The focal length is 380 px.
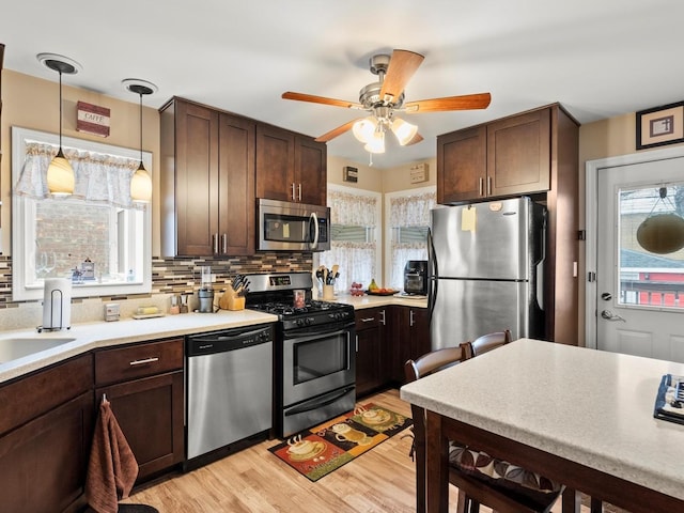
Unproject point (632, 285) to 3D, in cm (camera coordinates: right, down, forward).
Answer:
(222, 22, 288)

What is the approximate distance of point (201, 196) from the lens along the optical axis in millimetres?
2746

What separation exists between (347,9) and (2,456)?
2.30 m

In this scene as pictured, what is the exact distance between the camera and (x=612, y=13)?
170 cm

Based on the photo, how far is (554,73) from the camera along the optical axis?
2.26 metres

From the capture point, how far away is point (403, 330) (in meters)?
3.52

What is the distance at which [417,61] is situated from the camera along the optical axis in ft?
5.35

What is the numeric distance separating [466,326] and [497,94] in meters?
1.68

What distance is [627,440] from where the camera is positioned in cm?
83

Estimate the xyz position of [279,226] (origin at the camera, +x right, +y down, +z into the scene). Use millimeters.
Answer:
(-525, -256, 3158)

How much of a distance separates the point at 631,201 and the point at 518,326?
1346mm

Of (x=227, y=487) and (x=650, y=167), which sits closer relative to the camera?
(x=227, y=487)

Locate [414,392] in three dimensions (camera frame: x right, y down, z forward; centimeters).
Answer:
(22, 41, 114)

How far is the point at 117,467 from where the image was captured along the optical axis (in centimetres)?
190

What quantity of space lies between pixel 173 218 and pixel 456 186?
229 cm

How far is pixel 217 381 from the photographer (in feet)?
7.72

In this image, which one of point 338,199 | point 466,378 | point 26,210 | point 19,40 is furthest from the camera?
point 338,199

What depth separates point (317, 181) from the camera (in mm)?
3498

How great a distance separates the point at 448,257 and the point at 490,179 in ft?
2.36

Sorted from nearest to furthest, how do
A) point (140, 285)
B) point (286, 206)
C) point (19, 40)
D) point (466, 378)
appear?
point (466, 378) → point (19, 40) → point (140, 285) → point (286, 206)

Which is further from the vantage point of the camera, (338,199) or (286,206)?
(338,199)

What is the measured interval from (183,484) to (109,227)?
5.81 feet

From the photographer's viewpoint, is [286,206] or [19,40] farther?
[286,206]
